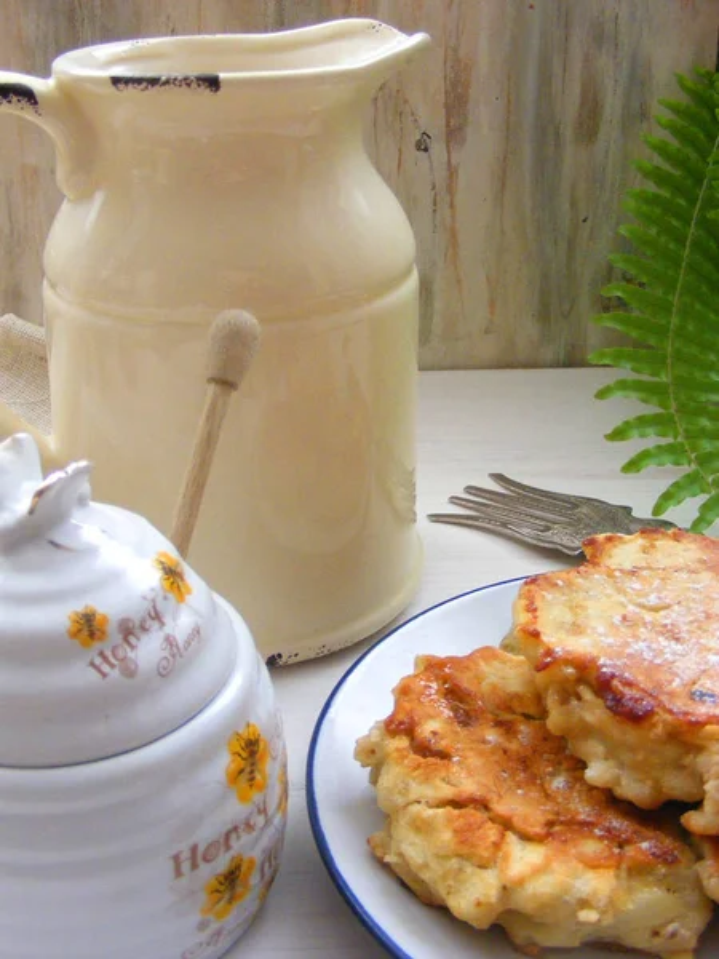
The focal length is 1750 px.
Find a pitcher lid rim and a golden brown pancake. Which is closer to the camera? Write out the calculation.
Pitcher lid rim: at (289, 40), depth ≈ 57.5 cm
Golden brown pancake: at (521, 820), depth ≈ 44.0 cm
Comparison: 44.0 < 57.5
Closer: golden brown pancake
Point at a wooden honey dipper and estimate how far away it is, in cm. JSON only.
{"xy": [211, 419], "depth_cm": 47.0}
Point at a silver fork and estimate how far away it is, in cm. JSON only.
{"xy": [542, 515], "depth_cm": 65.9}
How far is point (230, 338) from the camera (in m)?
0.463
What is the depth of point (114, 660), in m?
0.413
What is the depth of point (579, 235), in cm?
79.3
